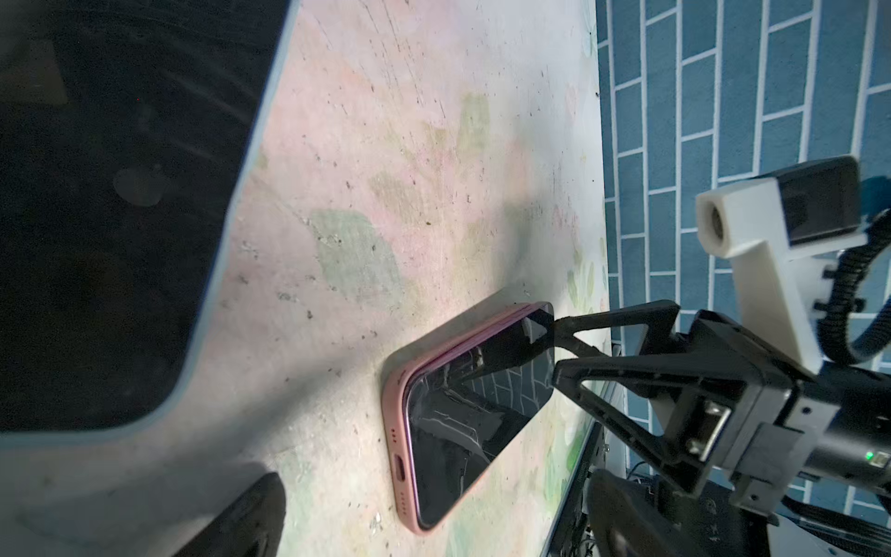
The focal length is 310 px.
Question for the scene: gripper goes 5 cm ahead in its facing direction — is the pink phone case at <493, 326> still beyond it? Yep.
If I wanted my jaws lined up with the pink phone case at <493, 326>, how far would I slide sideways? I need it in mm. right 37
